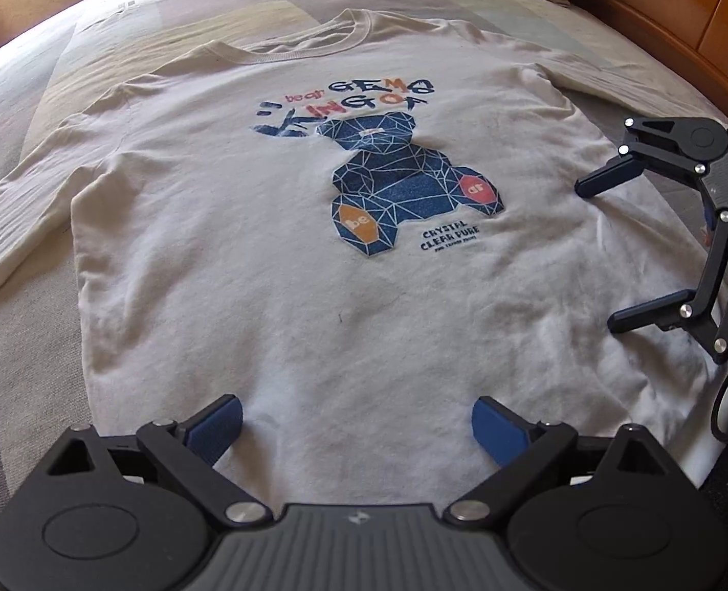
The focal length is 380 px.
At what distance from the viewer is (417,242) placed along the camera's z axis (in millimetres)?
193

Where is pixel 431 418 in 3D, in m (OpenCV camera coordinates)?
(0.028, 0.050, 0.149)

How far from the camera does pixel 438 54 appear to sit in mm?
313

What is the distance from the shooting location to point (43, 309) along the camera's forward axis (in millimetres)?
159

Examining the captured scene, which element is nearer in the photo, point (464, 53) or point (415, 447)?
point (415, 447)

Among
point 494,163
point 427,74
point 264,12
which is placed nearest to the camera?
point 494,163

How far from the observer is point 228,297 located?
0.561 ft

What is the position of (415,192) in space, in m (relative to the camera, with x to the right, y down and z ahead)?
(0.029, -0.059, 0.212)

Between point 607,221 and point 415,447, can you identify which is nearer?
point 415,447

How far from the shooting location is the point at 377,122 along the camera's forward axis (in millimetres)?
247

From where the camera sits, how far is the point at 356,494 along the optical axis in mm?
132

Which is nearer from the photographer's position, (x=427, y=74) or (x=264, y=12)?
(x=427, y=74)

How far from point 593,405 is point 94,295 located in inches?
9.91

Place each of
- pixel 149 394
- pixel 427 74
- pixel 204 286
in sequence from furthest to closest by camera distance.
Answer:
pixel 427 74
pixel 204 286
pixel 149 394

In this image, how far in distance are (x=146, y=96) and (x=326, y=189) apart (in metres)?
0.22

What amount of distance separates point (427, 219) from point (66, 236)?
0.729ft

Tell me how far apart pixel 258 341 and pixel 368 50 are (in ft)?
0.98

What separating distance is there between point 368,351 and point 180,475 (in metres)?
0.10

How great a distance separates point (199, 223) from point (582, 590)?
0.702ft

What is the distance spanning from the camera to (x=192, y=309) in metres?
0.17

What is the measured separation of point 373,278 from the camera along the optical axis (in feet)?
0.59

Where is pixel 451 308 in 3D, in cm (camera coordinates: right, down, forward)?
(4.1, 0.6, 17.4)

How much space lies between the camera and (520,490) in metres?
0.06
